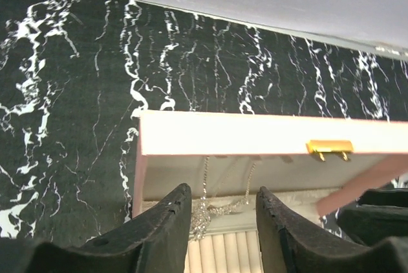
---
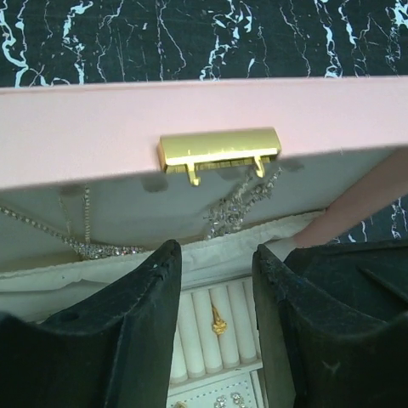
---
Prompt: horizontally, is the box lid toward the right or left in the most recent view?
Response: left

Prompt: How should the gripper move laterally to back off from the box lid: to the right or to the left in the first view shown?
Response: left

